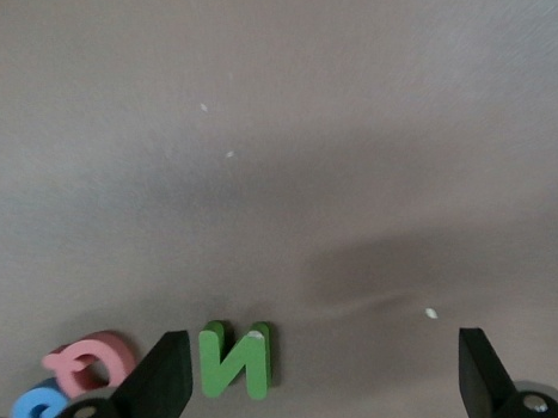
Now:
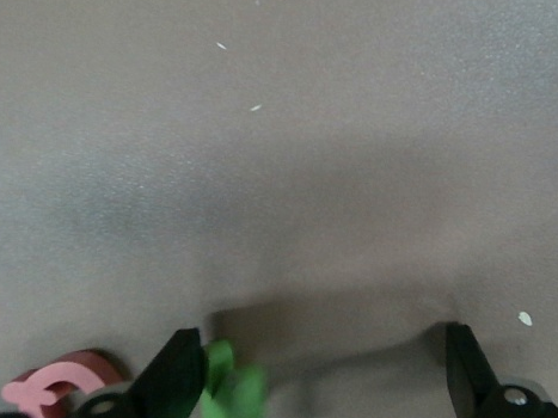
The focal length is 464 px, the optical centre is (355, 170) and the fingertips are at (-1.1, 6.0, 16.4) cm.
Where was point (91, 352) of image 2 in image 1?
[110, 333]
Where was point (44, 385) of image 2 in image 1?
[74, 356]
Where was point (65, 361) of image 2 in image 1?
[89, 339]
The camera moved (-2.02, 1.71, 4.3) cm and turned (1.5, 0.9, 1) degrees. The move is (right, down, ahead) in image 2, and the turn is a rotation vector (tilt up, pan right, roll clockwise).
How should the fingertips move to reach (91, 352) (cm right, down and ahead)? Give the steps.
Match in image 1: (110, 333)
Lens distortion: small
Corrected for the turn = (110, 333) rotated by (-1.5, -0.9, -1) degrees = (101, 353)
Shift in x = 101 - 91 = 10 px
Pixels from centre = 101 - 355 = -254 px
Depth = (focal length * move right - pixels from centre * move ahead) / shift = (464 * (-2.02) - (-254) * 4.3) / 10 = (-937.28 - (-1092.2)) / 10 = 154.92 / 10 = 15.5 cm
Right of the camera = (x - centre x) * depth / focal length = (91 - 355) * 15.5 / 464 = -8.8 cm
Down from the camera = (y - centre y) * depth / focal length = (352 - 170) * 15.5 / 464 = 6.1 cm
From the fingertips = (right, down, depth) - fingertips = (-8.8, 6.1, 15.5) - (-1.1, 6.0, 16.4) = (-7.7, 0.1, -0.9) cm
If I closed now, would that point be between the fingertips? no
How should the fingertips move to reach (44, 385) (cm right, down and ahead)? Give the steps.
Match in image 1: (74, 356)
Lens distortion: small
Corrected for the turn = (74, 356) rotated by (-1.5, -0.9, -1) degrees = (64, 377)
Shift in x = 64 - 44 = 20 px
Pixels from centre = 64 - 355 = -291 px
Depth = (focal length * move right - pixels from centre * move ahead) / shift = (464 * (-2.02) - (-291) * 4.3) / 20 = (-937.28 - (-1251.3)) / 20 = 314.02 / 20 = 15.7 cm
Right of the camera = (x - centre x) * depth / focal length = (44 - 355) * 15.7 / 464 = -10.5 cm
Down from the camera = (y - centre y) * depth / focal length = (385 - 170) * 15.7 / 464 = 7.3 cm
From the fingertips = (right, down, depth) - fingertips = (-10.5, 7.3, 15.7) - (-1.1, 6.0, 16.4) = (-9.4, 1.3, -0.7) cm
If I closed now, would that point be between the fingertips? no
